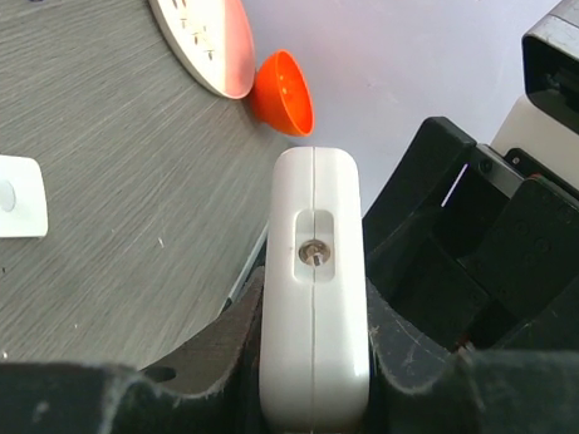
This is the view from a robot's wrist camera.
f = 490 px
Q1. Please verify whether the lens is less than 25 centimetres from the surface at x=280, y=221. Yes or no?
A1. yes

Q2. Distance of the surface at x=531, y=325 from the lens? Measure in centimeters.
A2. 16 centimetres

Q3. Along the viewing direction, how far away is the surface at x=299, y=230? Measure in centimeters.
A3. 10 centimetres

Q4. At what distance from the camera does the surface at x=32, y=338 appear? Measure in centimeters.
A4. 29 centimetres

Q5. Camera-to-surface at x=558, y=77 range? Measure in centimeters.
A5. 16 centimetres

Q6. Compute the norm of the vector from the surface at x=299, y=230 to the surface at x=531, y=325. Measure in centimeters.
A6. 10 centimetres

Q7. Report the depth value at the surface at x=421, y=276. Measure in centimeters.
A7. 22 centimetres

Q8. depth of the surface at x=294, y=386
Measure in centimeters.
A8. 9 centimetres

